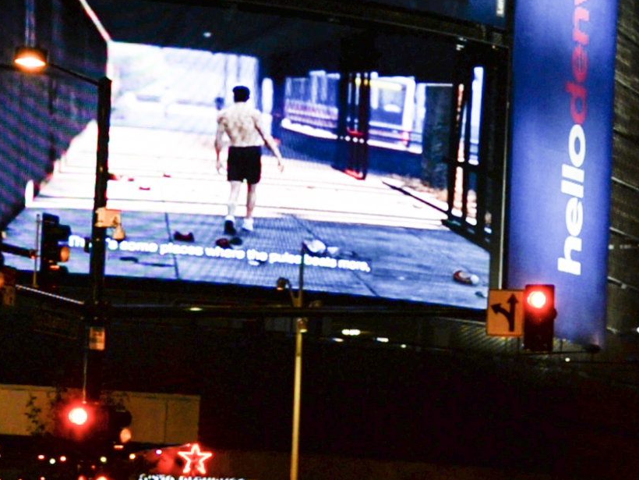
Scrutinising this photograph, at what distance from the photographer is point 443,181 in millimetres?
66689

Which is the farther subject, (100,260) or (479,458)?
(479,458)

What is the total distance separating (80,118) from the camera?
6372 centimetres

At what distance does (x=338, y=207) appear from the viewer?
6489 centimetres

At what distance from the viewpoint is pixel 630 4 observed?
7660 centimetres

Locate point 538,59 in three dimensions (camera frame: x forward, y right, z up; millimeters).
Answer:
(68725, 6624, 5474)

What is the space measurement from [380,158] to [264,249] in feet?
14.6

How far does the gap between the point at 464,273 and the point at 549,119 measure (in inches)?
238

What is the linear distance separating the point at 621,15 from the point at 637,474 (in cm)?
1537

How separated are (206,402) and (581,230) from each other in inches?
568

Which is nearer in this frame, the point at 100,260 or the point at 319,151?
the point at 100,260

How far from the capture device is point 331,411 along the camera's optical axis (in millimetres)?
64458

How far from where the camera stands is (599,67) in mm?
71833

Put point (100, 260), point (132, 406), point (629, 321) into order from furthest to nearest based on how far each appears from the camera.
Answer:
1. point (629, 321)
2. point (132, 406)
3. point (100, 260)

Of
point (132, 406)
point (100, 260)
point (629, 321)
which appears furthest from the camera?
point (629, 321)

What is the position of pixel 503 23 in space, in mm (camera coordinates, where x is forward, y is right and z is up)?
(68052, 5523, 6506)

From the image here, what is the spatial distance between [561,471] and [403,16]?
47.5 feet

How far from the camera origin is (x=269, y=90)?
213ft

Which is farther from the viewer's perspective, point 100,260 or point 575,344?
point 575,344

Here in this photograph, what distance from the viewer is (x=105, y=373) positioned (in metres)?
62.4

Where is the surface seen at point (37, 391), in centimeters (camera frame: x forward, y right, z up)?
(6244, -763, -411)

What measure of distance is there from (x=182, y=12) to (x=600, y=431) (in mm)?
18779

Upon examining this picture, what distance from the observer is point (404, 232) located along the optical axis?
6593 cm
